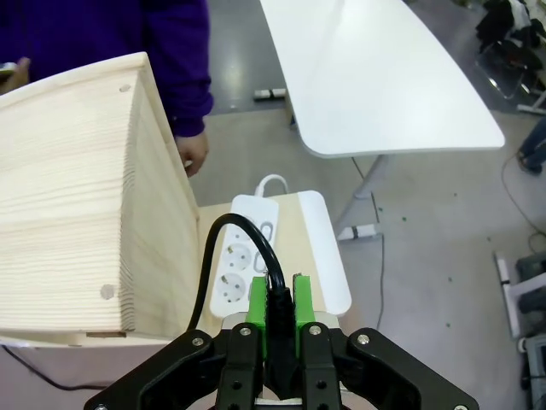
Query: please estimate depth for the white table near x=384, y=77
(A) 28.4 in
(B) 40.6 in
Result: A
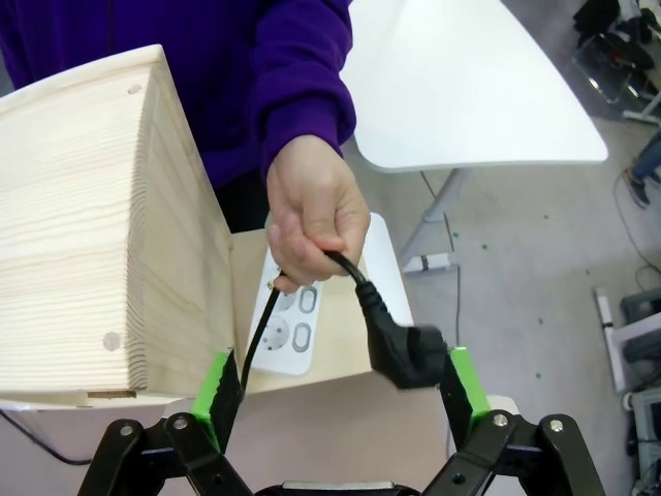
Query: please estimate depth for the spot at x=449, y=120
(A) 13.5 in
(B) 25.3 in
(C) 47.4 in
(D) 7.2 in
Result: B
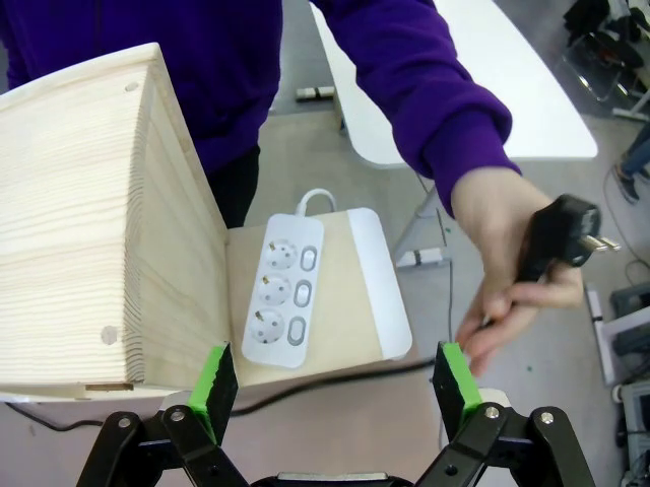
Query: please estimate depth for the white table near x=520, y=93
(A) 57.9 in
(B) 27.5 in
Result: B
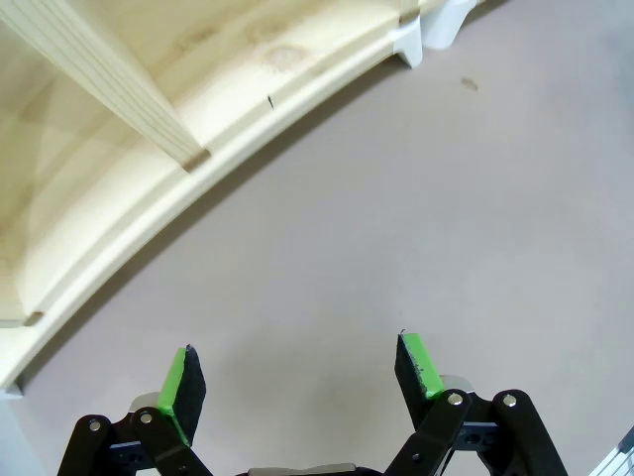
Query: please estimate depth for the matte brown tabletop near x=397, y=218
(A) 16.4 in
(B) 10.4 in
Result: B
